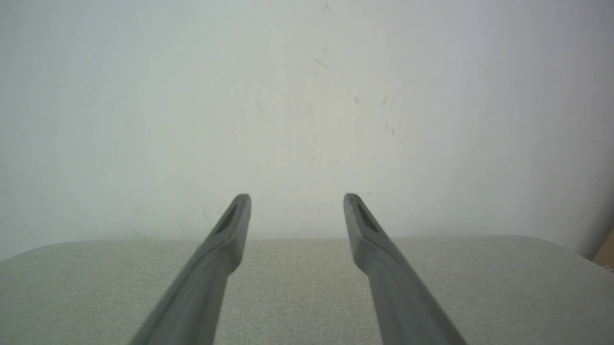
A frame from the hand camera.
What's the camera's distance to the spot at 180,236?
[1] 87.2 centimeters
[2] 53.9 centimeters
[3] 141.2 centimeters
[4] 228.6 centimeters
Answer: [2] 53.9 centimeters
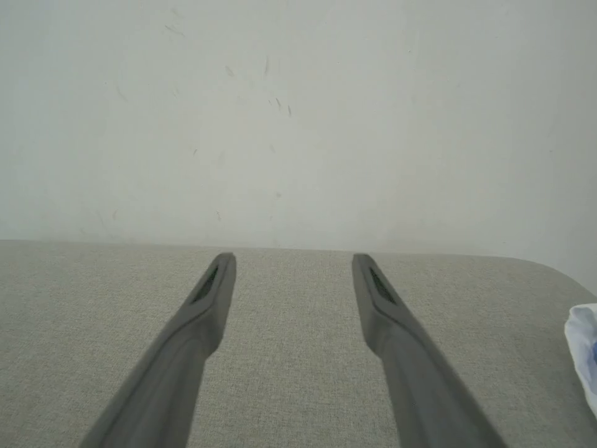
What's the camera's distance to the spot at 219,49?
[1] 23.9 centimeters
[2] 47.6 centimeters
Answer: [2] 47.6 centimeters
